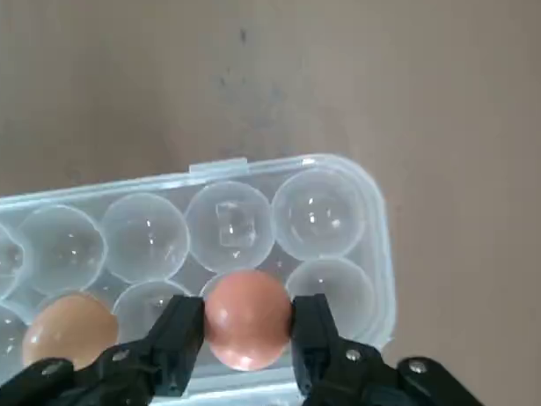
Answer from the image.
### depth from camera for point 222,143
No need to be exact. Don't use digits.
Eight inches.

### Along the viewing direction, how far away is point 413,251? No need to be exact. Don't use digits.
Eight inches.

### At what distance from the camera does point 323,165 appear? No need to be exact. Don't use digits.
Seven inches.

### Measure the straight-line distance from the orange-brown egg seen at 245,298 to point 220,378. No need to be exact. Don't use digits.
Three inches.

### From where this photo was taken, how far away is point 334,273? No need to be exact. Don't use digits.
Seven inches.

### For this image, determine the depth of the orange-brown egg seen at 245,298. No need to be exact. Don't use digits.
Five inches.

### Pick the farther one: point 206,30 or point 220,378.
Point 206,30.

### I'd like the distance from the camera to point 306,368. No need to be exact. Don't use digits.
Four inches.

